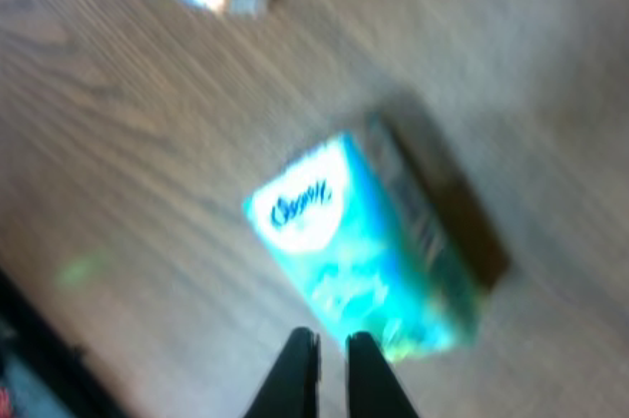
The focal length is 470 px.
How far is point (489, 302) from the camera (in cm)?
15.9
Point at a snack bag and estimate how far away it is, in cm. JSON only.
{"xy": [341, 216], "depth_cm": 13.7}
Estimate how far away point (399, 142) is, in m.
0.15
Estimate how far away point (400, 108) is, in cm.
14.9
